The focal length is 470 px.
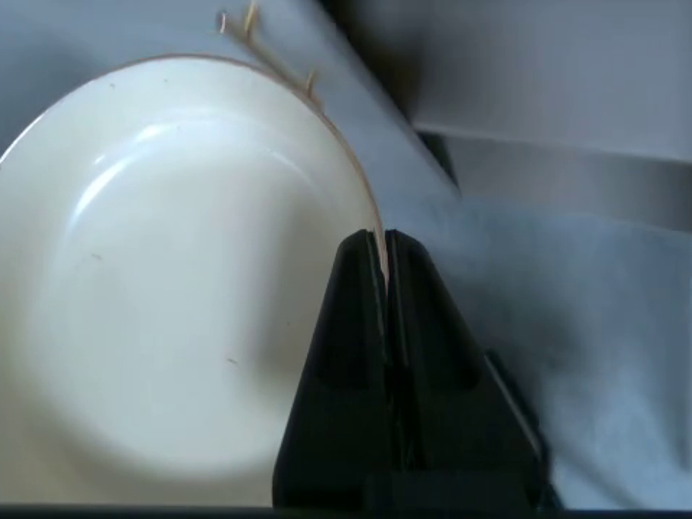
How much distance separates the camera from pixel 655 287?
78.1cm

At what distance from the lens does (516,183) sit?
0.80m

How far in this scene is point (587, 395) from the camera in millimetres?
795

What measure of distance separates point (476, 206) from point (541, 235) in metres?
0.13

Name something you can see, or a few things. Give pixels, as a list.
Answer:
- plate (160,274)

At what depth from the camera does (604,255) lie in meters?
0.82

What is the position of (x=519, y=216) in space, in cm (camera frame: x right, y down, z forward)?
(33.0, -8.1, 89.0)

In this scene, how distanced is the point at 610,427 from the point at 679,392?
0.389 ft

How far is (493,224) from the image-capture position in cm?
90.6

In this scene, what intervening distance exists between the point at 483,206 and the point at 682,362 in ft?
1.38

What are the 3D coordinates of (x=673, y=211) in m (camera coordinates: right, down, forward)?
(0.476, -0.070, 0.674)

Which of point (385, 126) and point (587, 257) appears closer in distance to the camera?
point (385, 126)

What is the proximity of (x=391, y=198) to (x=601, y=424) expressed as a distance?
566 mm

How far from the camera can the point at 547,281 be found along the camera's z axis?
0.85m

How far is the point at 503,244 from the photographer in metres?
0.89

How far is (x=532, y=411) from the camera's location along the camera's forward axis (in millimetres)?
823

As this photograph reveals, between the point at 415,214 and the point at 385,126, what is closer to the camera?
the point at 385,126
